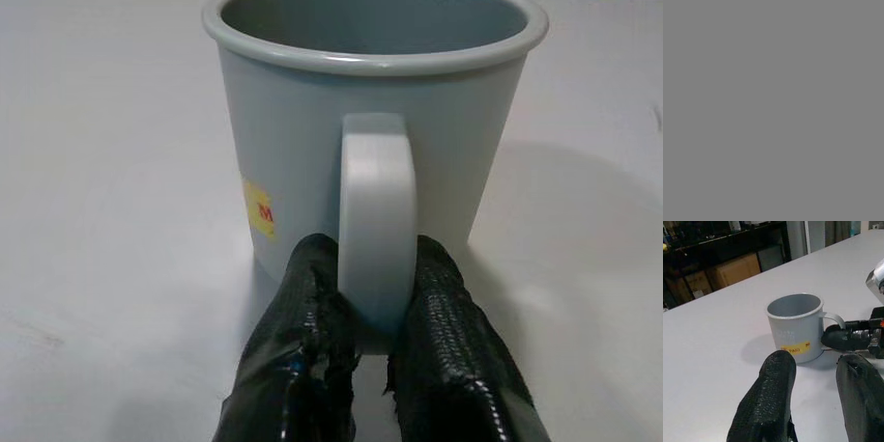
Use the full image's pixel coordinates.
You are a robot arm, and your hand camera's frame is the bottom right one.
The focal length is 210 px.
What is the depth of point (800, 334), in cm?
28.8
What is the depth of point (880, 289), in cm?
23.3
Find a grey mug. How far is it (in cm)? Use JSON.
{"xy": [795, 326], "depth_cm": 28.1}
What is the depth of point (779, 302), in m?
0.326
